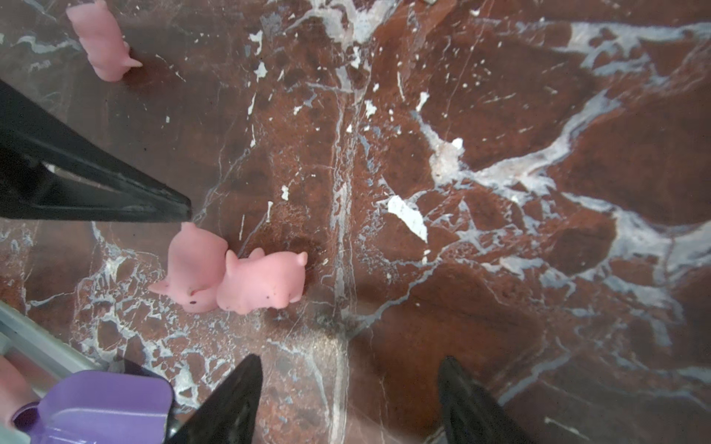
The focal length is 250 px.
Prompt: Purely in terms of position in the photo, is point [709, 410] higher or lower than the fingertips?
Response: lower

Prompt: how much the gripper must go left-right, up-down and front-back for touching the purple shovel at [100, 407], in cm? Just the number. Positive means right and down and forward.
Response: (-15.1, 7.8, 3.0)

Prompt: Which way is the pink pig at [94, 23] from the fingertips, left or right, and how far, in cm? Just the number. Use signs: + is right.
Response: -17.2

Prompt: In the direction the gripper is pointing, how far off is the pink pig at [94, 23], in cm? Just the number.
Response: 15.4

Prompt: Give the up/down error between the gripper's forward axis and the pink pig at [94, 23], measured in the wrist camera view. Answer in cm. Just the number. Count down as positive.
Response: -12.6

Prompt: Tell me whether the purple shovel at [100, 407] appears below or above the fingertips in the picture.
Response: below

